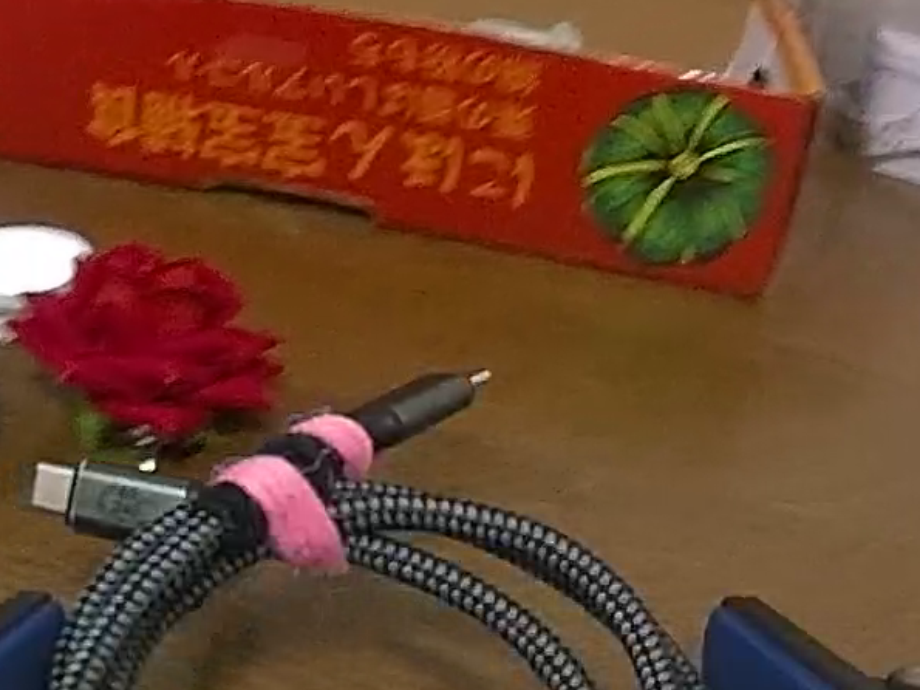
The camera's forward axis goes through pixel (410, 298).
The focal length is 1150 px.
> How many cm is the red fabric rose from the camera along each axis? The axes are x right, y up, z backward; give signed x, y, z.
[-5.4, 0.1, -24.4]
